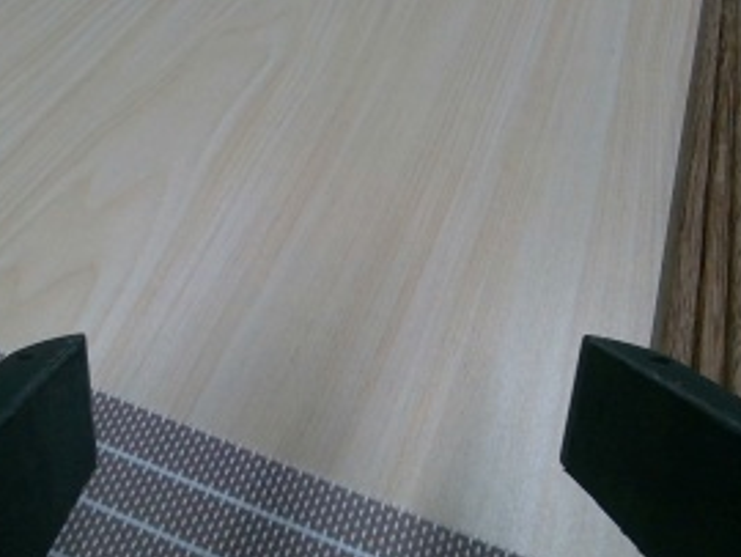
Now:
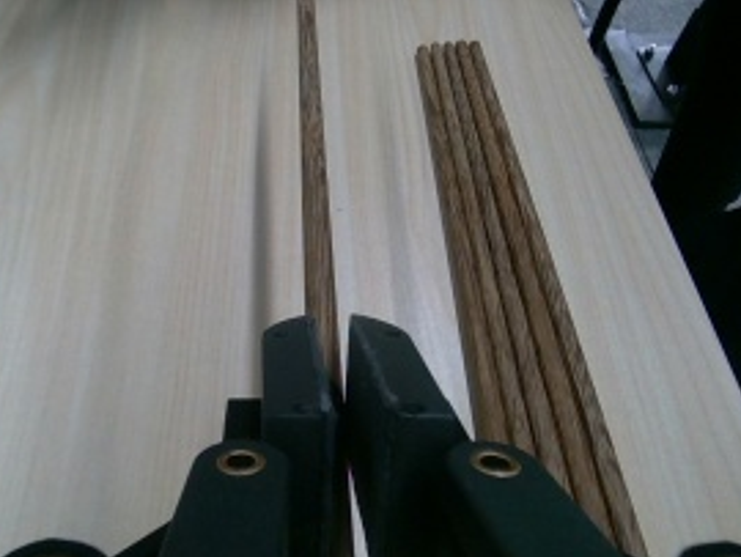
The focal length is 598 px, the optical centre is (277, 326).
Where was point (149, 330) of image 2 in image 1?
[425, 88]
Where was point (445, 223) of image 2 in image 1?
[713, 79]
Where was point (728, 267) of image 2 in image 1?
out of view
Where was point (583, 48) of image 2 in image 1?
out of view
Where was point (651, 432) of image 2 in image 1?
out of view
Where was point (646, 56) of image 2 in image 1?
out of view
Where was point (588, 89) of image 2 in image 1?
out of view
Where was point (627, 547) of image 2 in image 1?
out of view
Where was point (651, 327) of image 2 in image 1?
out of view
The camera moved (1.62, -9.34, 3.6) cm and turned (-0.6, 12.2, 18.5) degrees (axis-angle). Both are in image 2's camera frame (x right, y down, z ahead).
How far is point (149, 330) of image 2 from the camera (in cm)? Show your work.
In image 1: (425, 88)
Lens distortion: small
Without the rotation = (425, 88) rotated by (0.6, -12.2, -18.5) degrees = (215, 70)
Shift in y = 70 - 330 = -260 px
Pixels from centre = 70 - 326 = -256 px
Depth = (focal length * move down - pixels from centre * move ahead) / shift = (598 * (-9.34) - (-256) * 3.6) / (-260) = (-5585.32 - (-921.6)) / (-260) = -4663.72 / (-260) = 17.9 cm
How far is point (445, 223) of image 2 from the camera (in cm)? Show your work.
In image 1: (713, 79)
Lens distortion: small
Without the rotation = (713, 79) rotated by (0.6, -12.2, -18.5) degrees = (458, 3)
Shift in y = 3 - 223 = -220 px
Pixels from centre = 3 - 326 = -323 px
Depth = (focal length * move down - pixels from centre * move ahead) / shift = (598 * (-9.34) - (-323) * 3.6) / (-220) = (-5585.32 - (-1162.8)) / (-220) = -4422.52 / (-220) = 20.1 cm
